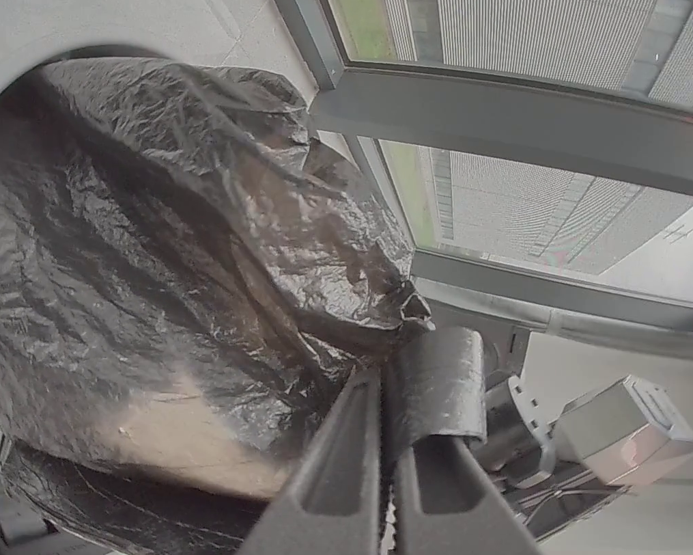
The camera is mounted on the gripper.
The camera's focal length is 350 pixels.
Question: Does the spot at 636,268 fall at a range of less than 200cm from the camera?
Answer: yes

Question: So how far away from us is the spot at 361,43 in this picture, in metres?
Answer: ~0.661m

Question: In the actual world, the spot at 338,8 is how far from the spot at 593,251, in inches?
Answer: ~55.2in

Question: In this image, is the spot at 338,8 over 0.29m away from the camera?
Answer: yes

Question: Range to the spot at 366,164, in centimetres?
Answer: ~105.9cm

